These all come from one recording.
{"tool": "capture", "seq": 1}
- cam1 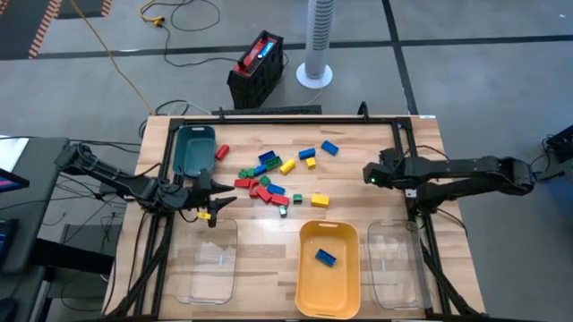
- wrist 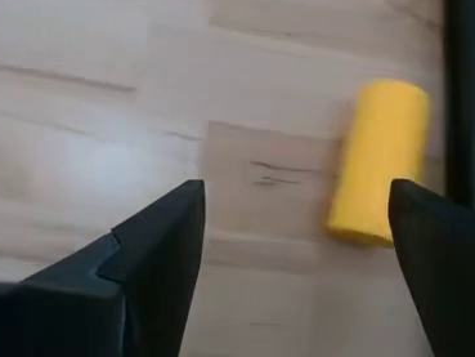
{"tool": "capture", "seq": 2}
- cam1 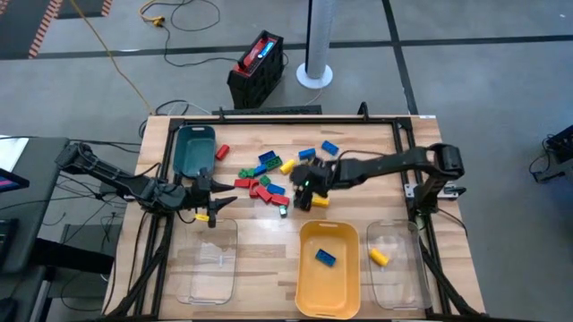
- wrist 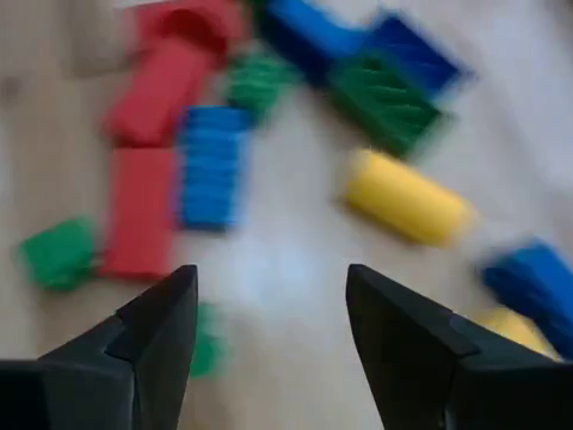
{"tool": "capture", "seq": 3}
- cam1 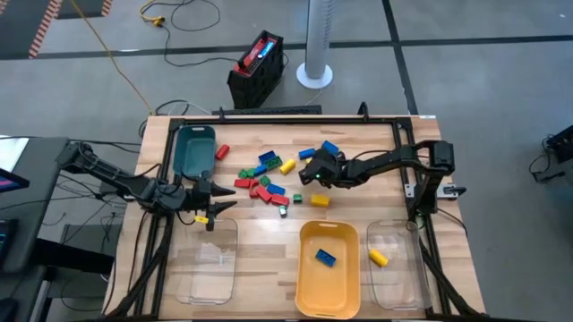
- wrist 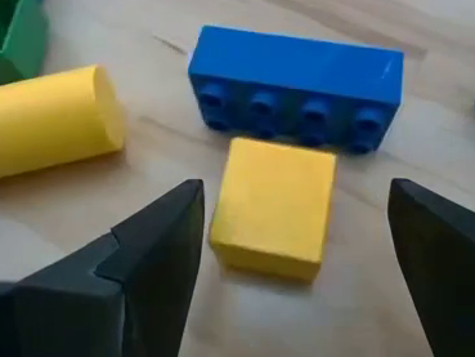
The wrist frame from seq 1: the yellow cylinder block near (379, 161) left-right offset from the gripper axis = Right: 3.5 cm.
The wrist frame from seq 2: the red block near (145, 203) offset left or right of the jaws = Left: 5.1 cm.
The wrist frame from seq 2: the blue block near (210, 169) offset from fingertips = Left: 2.2 cm, up: 1.0 cm and forward: 9.6 cm.
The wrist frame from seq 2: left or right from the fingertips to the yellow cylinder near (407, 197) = Right.
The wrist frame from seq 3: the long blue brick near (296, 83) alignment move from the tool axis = Right: 0.2 cm and up: 2.4 cm.
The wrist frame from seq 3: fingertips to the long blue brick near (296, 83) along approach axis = 2.5 cm.
